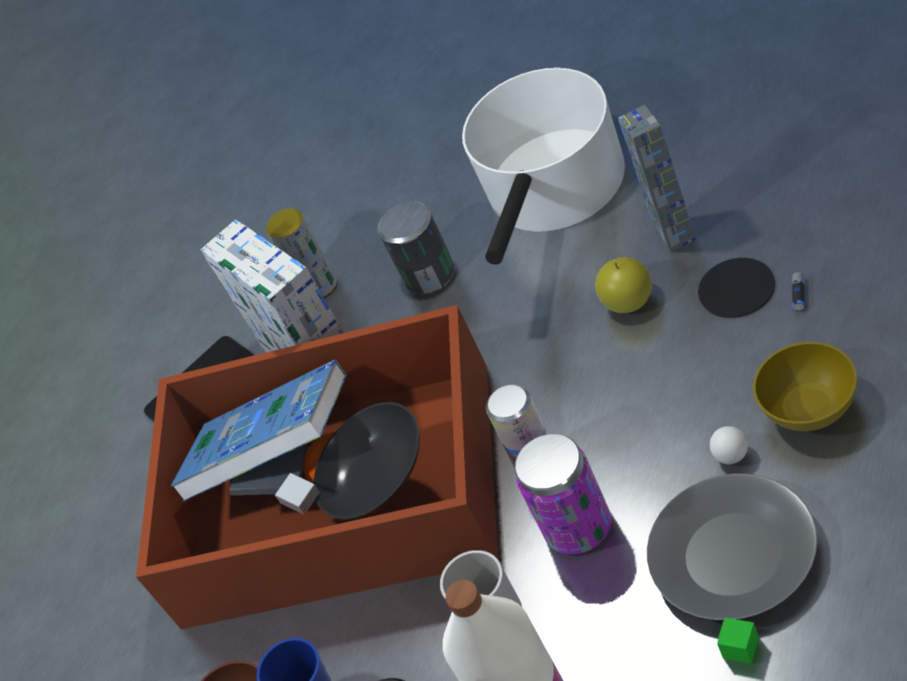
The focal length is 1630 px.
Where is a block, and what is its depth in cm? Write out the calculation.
Pixel: (738, 640)
Endpoints: (733, 660), (741, 621)
Size in pixels = sqrt((741 - 733)^2 + (660 - 621)^2) = 40 px
Actual size: about 4.2 cm
Depth = focal length * actual size / size in pixels = 1630 * 4.2 / 40 = 171.2 cm
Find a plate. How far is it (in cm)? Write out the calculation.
Pixel: (732, 546)
Endpoints: (647, 546), (816, 546)
Size in pixels = 816 - 647 = 169 px
Actual size: about 18.4 cm
Depth = focal length * actual size / size in pixels = 1630 * 18.4 / 169 = 177.5 cm
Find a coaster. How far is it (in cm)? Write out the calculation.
Pixel: (736, 287)
Endpoints: (699, 297), (773, 278)
Size in pixels = sqrt((773 - 699)^2 + (297 - 278)^2) = 76 px
Actual size: about 9.4 cm
Depth = focal length * actual size / size in pixels = 1630 * 9.4 / 76 = 201.6 cm
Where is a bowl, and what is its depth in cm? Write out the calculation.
Pixel: (805, 386)
Endpoints: (753, 386), (856, 386)
Size in pixels = 856 - 753 = 103 px
Actual size: about 11.5 cm
Depth = focal length * actual size / size in pixels = 1630 * 11.5 / 103 = 182.0 cm
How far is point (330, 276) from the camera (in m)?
2.240
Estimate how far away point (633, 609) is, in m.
1.776
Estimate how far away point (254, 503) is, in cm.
204.6
